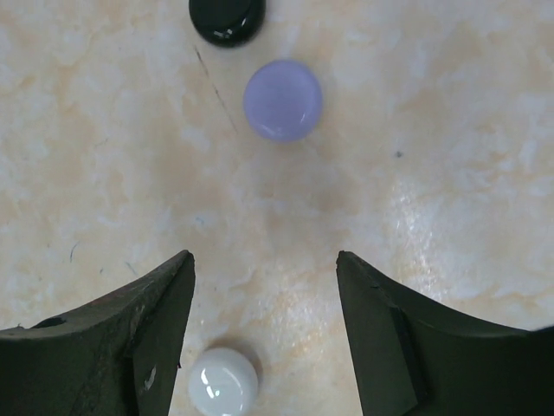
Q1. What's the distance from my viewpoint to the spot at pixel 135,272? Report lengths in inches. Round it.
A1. The camera is 10 in from the spot at pixel 135,272.

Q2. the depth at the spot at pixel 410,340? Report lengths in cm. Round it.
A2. About 7 cm.

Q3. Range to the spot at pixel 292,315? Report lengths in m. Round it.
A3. 0.23 m, roughly.

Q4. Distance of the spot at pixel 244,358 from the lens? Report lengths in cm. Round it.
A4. About 23 cm.

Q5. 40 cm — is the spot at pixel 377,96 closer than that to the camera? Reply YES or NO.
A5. YES.

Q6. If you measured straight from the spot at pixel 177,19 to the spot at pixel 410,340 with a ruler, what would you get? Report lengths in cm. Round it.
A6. It comes to 24 cm.

